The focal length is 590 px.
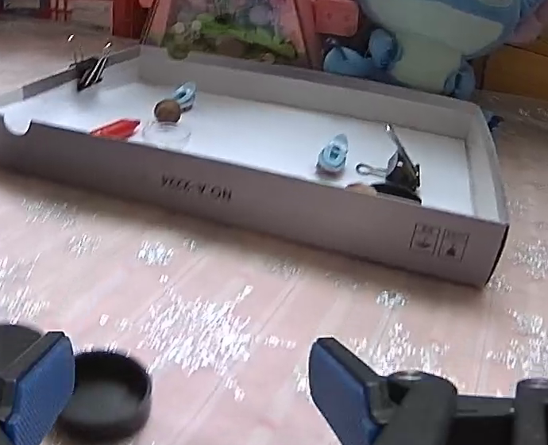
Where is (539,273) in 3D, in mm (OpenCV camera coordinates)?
(144, 28, 297)

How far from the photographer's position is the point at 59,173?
317mm

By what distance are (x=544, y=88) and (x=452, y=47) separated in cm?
13.4

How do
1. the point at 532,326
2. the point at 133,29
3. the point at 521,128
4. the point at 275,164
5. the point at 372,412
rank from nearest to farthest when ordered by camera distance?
the point at 372,412 < the point at 532,326 < the point at 275,164 < the point at 521,128 < the point at 133,29

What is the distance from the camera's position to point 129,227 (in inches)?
11.30

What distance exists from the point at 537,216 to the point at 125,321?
0.27m

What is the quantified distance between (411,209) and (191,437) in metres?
0.15

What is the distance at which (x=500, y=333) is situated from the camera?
0.25 meters

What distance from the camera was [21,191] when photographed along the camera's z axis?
305 mm

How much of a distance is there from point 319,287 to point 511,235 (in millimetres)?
141

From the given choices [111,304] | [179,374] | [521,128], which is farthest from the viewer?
[521,128]

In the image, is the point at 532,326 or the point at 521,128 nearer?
the point at 532,326

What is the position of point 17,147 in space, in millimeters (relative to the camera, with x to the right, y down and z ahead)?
(-148, -44, 318)

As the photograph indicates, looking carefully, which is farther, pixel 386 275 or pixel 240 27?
pixel 240 27

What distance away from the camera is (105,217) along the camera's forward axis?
0.29m

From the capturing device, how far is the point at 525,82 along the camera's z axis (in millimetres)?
536

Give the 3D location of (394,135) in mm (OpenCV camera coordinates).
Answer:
(96, -68, 460)

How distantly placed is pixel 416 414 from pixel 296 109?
42.0 cm

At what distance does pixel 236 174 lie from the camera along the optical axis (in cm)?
28.7

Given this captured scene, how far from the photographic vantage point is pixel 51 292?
23.3 cm

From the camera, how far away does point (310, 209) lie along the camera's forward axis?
11.15 inches

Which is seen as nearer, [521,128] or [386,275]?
[386,275]

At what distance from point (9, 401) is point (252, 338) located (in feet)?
0.49
